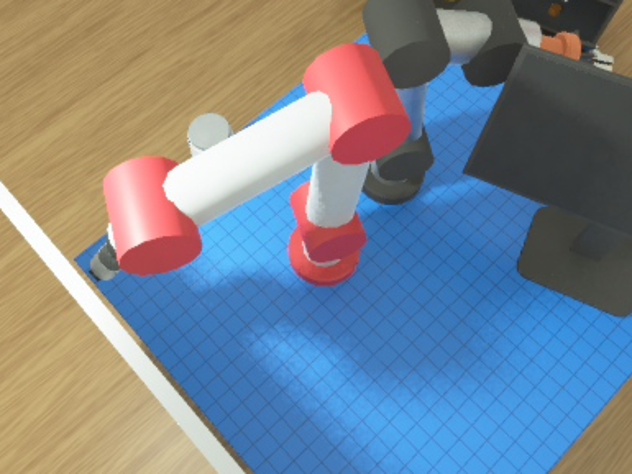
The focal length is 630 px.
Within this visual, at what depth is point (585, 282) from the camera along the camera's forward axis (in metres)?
1.250

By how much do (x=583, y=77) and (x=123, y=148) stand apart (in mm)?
1678

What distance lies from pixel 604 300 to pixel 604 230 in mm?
149

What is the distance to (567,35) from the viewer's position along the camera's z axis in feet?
3.507

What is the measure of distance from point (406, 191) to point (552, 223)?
0.296 metres

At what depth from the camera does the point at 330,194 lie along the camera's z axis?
0.962 m

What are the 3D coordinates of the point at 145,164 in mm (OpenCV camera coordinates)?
(-214, -91, 772)

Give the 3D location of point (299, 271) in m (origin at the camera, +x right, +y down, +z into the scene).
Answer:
(-0.033, 0.066, 1.212)

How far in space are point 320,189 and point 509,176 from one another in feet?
1.233

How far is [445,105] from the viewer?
1425 mm

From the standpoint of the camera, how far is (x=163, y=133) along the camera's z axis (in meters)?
2.222

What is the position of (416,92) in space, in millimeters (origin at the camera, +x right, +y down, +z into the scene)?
(159, -232, 1019)

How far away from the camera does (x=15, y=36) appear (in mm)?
2387

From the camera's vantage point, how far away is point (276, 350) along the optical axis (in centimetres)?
117.9

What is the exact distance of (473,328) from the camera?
3.979 ft

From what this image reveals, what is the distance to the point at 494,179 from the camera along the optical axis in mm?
1164
